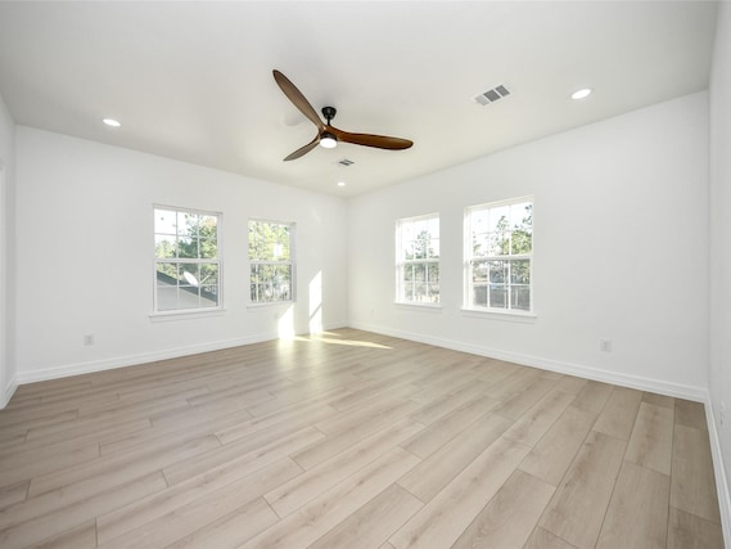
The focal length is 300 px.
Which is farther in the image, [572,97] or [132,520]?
[572,97]

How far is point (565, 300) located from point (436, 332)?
1.82m

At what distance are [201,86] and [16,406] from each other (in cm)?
319

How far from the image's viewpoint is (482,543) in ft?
4.21

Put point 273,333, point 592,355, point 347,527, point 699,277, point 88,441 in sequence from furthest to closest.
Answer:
point 273,333 → point 592,355 → point 699,277 → point 88,441 → point 347,527

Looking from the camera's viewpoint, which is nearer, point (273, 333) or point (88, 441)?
point (88, 441)

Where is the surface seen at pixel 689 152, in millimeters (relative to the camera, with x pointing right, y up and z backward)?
(2881, 1087, -2715)

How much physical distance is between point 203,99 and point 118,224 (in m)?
2.11

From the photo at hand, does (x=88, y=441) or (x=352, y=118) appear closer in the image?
(x=88, y=441)

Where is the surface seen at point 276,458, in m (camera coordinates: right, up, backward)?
(-0.55, -1.15, -1.85)

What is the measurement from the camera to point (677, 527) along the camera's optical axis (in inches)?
54.5

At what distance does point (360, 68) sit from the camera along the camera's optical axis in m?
2.29

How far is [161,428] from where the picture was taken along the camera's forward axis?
7.22ft

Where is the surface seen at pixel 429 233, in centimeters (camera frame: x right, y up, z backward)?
(106, 68, -496)

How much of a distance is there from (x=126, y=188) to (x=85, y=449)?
308 centimetres

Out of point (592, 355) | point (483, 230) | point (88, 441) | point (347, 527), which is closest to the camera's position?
point (347, 527)

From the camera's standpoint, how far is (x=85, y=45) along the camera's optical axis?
2.03 metres

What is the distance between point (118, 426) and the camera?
2.23m

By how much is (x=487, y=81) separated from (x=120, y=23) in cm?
264

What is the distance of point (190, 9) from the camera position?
1775mm

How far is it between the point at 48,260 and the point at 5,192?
0.82 m

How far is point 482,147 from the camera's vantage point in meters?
3.76

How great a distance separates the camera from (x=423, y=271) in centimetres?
502
